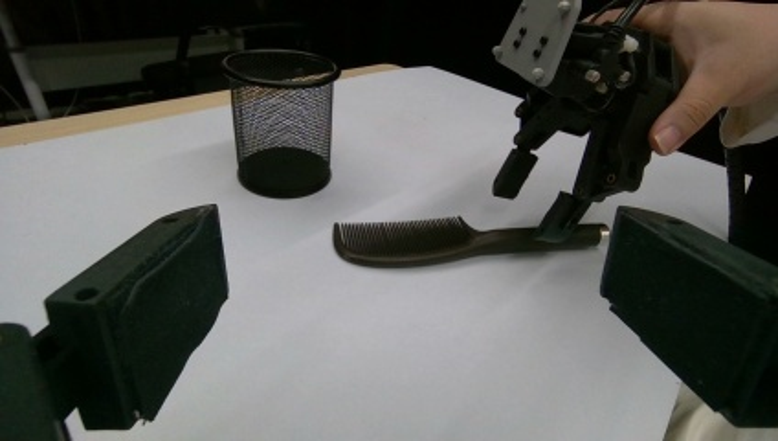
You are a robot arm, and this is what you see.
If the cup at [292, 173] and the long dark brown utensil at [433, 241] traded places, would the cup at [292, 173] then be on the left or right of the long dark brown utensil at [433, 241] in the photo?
right

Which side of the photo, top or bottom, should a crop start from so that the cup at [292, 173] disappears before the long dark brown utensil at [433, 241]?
top

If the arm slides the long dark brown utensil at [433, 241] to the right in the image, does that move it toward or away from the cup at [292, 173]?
away from

